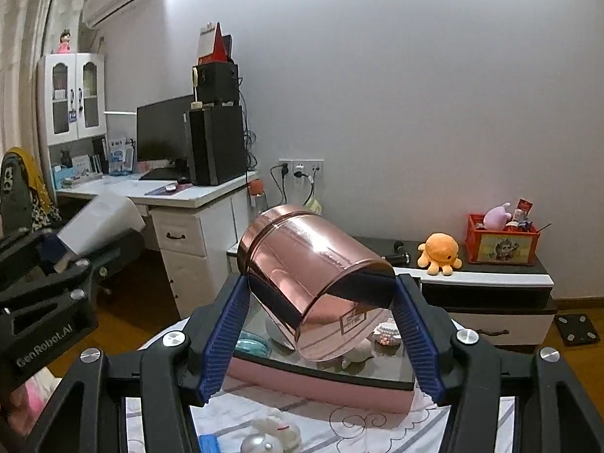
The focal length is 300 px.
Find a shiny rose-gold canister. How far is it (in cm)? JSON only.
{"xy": [325, 289], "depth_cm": 8.8}
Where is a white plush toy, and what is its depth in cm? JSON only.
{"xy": [273, 424], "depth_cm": 23.5}
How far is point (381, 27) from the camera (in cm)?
120.4
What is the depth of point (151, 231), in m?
2.101
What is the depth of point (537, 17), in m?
0.935
